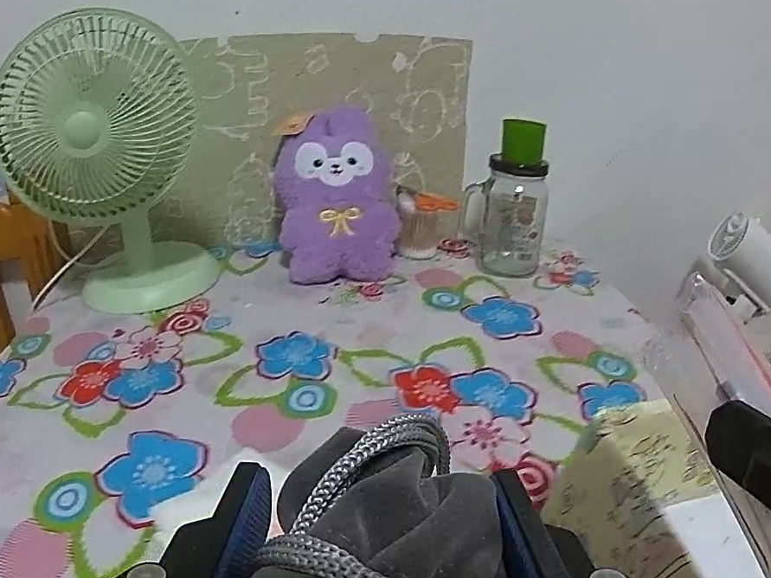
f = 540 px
Planning a pinch grasp on the purple plush toy at (340,228): how wide is it?
(A) 12.1 cm
(B) 65.3 cm
(C) 21.2 cm
(D) 37.2 cm
Answer: A
Which sits closer to the camera, the purple plush toy at (340,228) or the green desk fan at (90,107), in this frame?
(A) the green desk fan
(B) the purple plush toy
Answer: A
